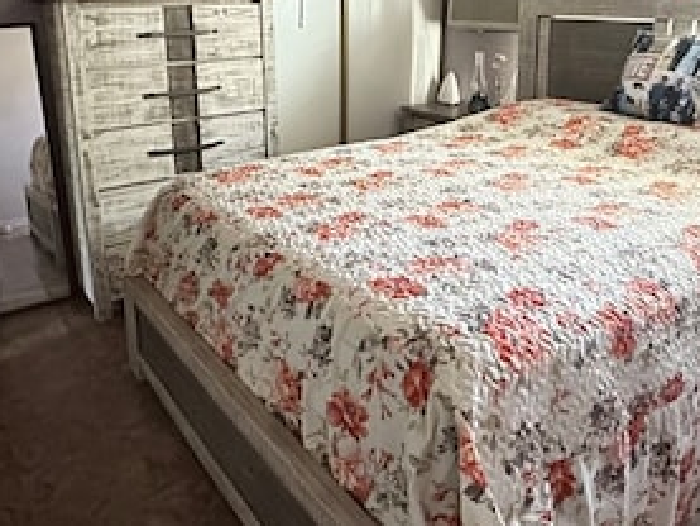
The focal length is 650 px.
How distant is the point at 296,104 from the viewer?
3.82 m

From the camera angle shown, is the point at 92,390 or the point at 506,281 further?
the point at 92,390

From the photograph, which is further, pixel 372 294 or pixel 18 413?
pixel 18 413

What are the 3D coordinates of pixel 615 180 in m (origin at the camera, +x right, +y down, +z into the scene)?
(0.92, -0.30, 2.22)

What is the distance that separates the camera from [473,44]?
402cm

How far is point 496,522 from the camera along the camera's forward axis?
1204 millimetres

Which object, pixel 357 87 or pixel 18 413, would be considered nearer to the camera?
pixel 18 413

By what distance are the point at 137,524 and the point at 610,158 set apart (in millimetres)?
2026

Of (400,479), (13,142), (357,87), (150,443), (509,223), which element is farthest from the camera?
(357,87)

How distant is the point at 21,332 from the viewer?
2966 millimetres

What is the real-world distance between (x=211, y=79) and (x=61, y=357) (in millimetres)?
1376

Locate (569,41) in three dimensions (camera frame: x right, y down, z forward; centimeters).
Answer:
(111, -113, 309)

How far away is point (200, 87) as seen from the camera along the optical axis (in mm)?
3006

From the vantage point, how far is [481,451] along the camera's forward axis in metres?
1.21

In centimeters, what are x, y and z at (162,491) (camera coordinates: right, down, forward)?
(-56, 65, 211)

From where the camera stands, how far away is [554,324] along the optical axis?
136cm

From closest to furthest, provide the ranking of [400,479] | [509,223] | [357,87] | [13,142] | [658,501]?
1. [400,479]
2. [658,501]
3. [509,223]
4. [13,142]
5. [357,87]

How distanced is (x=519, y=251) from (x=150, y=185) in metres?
1.96

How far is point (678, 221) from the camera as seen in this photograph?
1.84m

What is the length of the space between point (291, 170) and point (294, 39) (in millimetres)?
1665

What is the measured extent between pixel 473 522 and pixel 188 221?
1.28 m

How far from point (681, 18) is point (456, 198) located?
1510 mm

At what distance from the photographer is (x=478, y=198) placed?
207 cm
